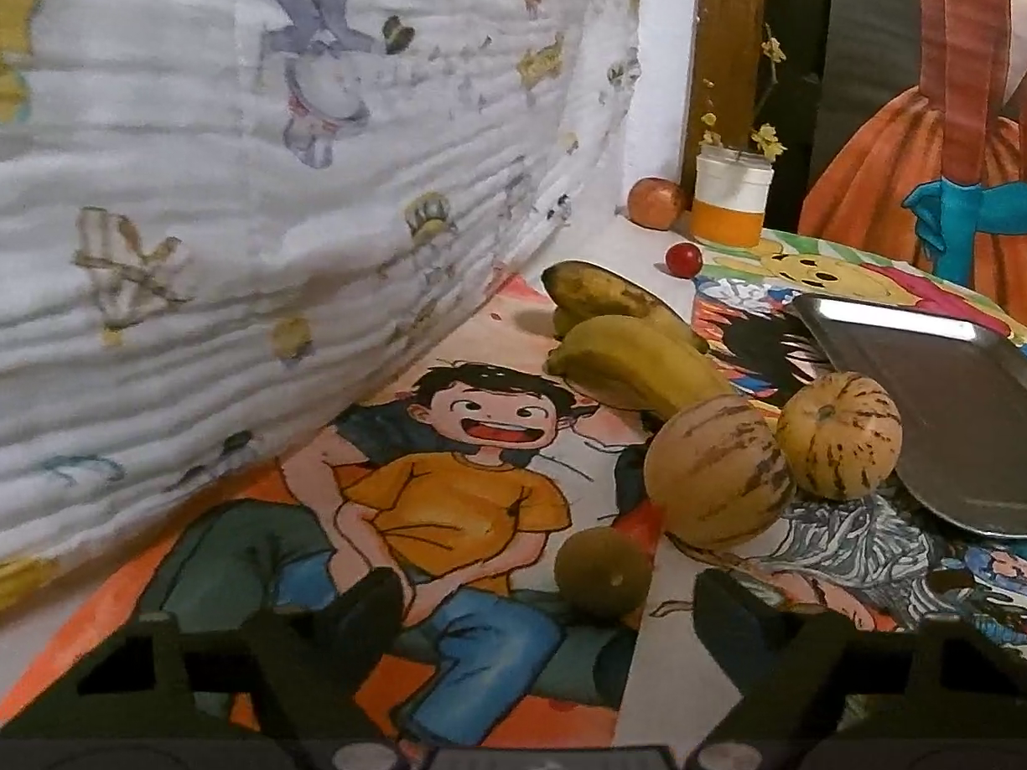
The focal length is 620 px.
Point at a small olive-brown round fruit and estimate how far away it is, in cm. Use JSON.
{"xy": [604, 575], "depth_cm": 17.1}
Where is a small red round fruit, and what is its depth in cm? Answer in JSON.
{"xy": [683, 261], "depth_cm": 51.1}
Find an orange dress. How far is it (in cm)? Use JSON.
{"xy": [949, 129], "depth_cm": 72.8}
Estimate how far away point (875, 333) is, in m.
0.441
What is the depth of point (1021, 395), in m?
0.361
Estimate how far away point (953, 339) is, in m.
0.448
